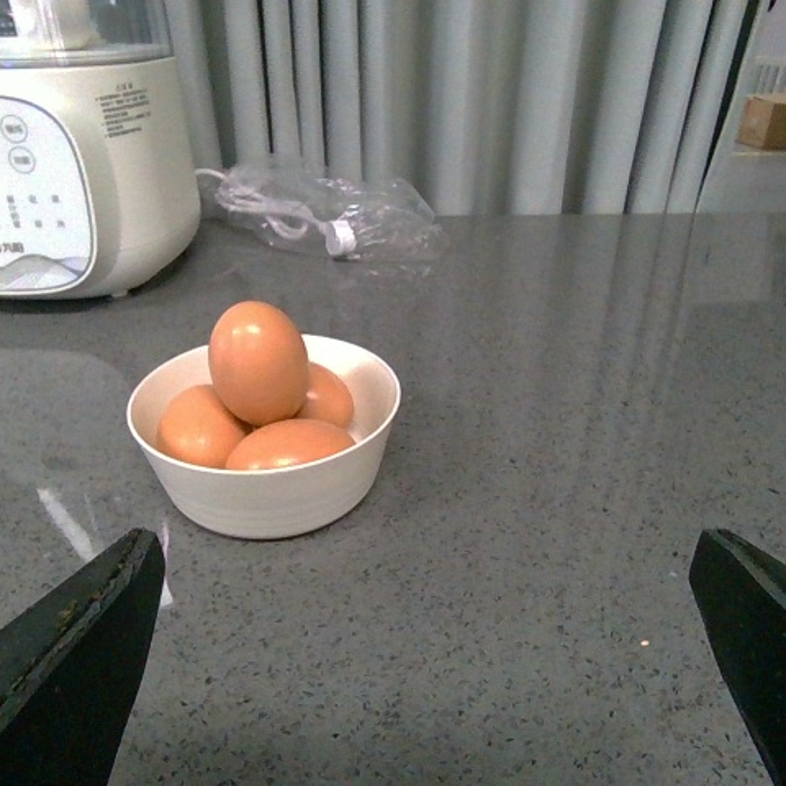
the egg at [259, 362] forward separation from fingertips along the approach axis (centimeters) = 15.8
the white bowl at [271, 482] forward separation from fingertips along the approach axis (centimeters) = 11.7
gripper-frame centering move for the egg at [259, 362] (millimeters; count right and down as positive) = [-49, 48]
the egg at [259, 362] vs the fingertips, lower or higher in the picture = higher
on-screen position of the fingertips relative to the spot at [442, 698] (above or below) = above
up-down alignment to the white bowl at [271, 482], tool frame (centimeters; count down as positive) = 7.6
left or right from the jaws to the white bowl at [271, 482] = left
